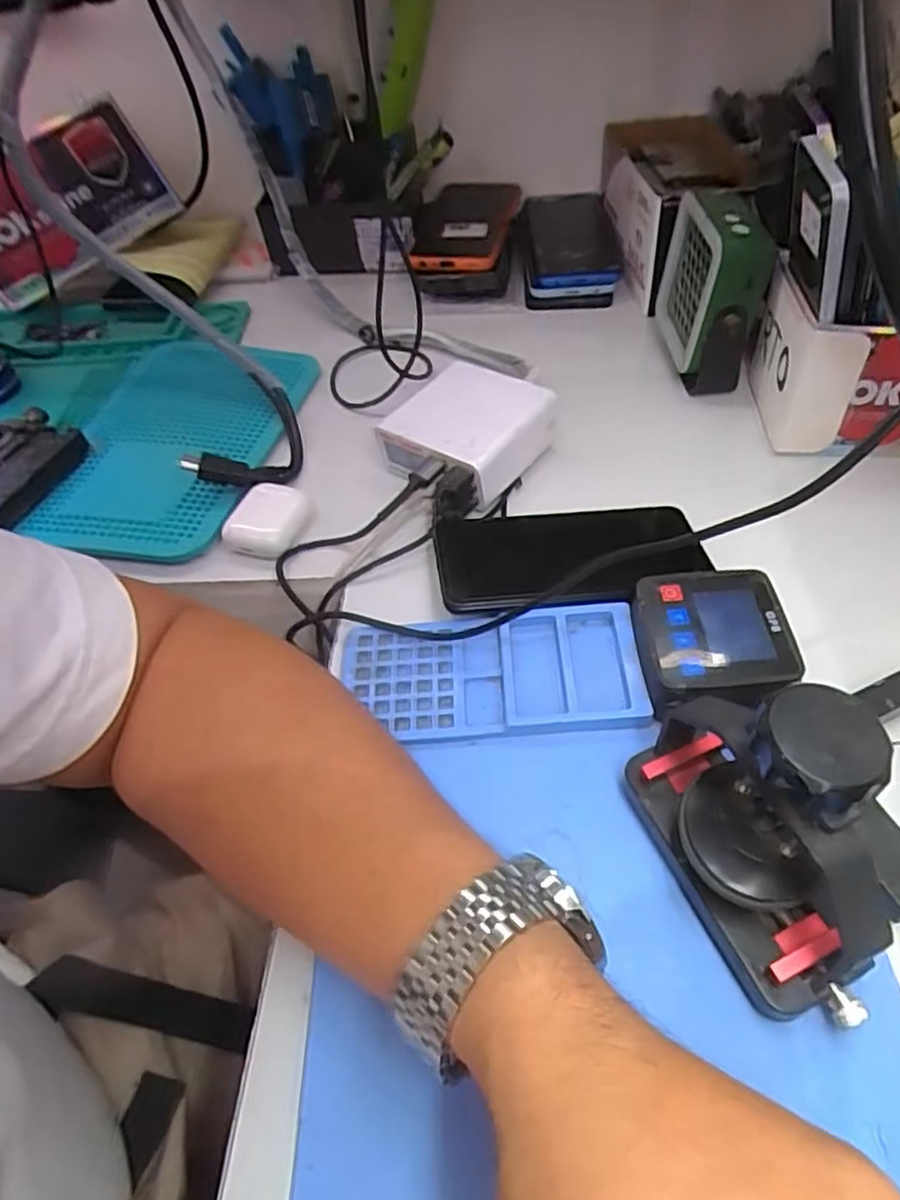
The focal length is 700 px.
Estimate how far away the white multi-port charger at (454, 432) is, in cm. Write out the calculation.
Edges: (400, 405), (537, 462)
True span ≈ 9.8 cm
Apparent span = √((537 - 400)² + (462 - 405)²) = 148 px
Distance from the camera = focal length · true span / apparent span = 700 · 9.8 / 148 = 46.4 cm
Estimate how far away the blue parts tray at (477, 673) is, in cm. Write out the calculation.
Edges: (340, 681), (637, 655)
True span ≈ 15.0 cm
Apparent span = √((637 - 340)² + (681 - 655)²) = 298 px
Distance from the camera = focal length · true span / apparent span = 700 · 15.0 / 298 = 35.2 cm
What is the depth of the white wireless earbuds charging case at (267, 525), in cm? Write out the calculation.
Edges: (293, 487), (243, 554)
True span ≈ 5.1 cm
Apparent span = √((293 - 243)² + (554 - 487)²) = 84 px
Distance from the camera = focal length · true span / apparent span = 700 · 5.1 / 84 = 42.5 cm
